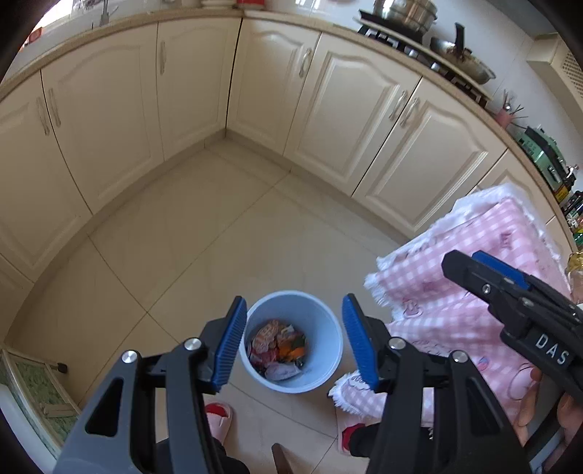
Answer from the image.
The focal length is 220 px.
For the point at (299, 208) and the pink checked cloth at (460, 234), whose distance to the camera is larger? point at (299, 208)
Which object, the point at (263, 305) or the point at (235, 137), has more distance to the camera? point at (235, 137)
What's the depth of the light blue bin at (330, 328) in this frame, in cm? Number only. 53.2
